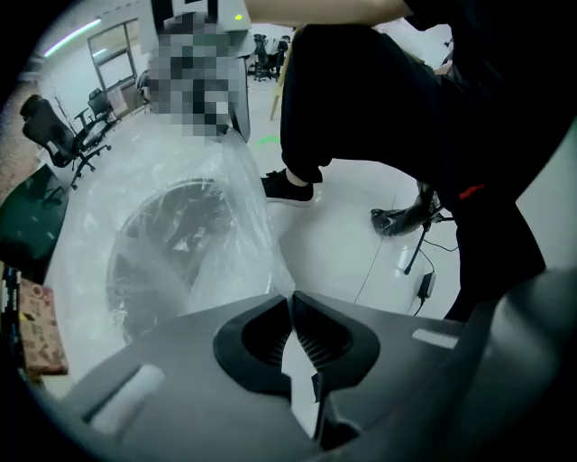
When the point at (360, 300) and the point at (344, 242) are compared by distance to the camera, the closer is the point at (360, 300).
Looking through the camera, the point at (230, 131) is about fourteen centimetres away.
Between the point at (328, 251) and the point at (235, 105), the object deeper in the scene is the point at (328, 251).
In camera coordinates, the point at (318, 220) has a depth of fifty-two centimetres.
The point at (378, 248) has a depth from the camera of forty-nine centimetres.
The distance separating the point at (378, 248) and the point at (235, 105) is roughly sixty centimetres.
